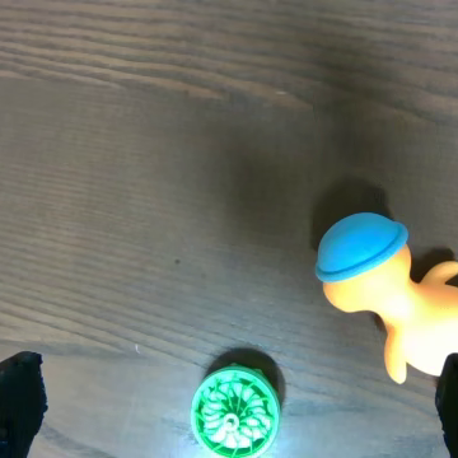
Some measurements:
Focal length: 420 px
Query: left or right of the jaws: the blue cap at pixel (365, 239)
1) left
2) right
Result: 2
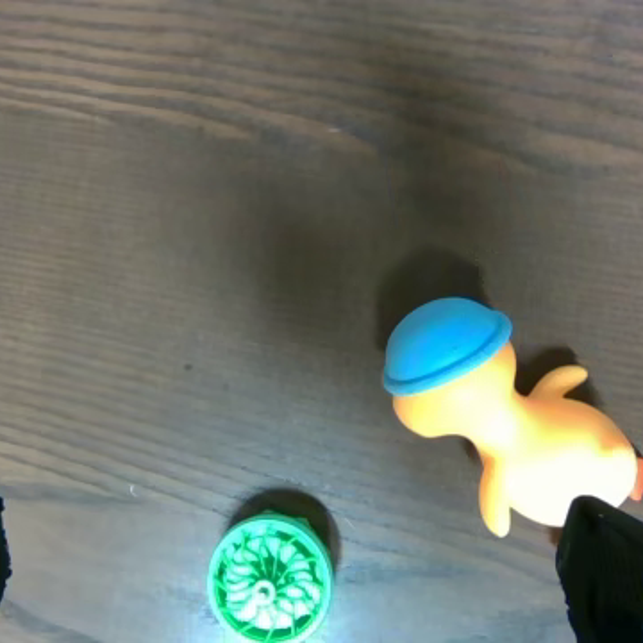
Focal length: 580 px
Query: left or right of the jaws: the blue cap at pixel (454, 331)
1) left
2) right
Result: 2
